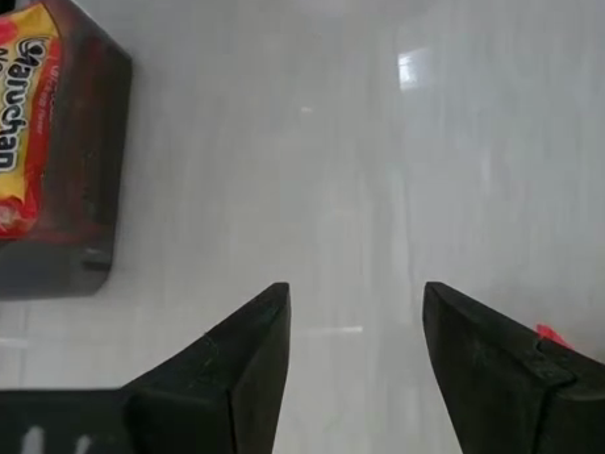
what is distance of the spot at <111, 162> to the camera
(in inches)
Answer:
The spot at <111, 162> sits about 11.4in away.
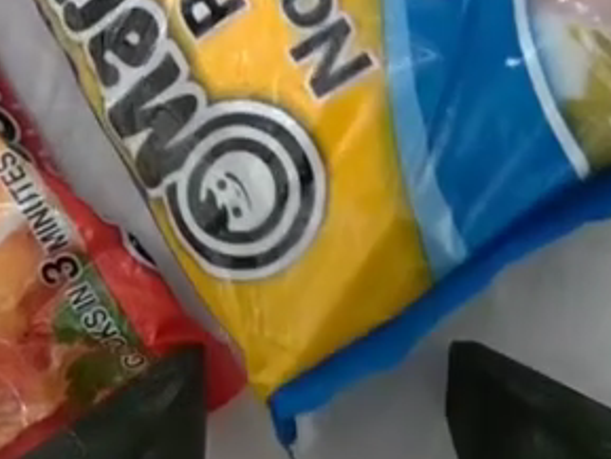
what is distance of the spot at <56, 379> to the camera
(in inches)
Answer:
The spot at <56, 379> sits about 3.5in away.
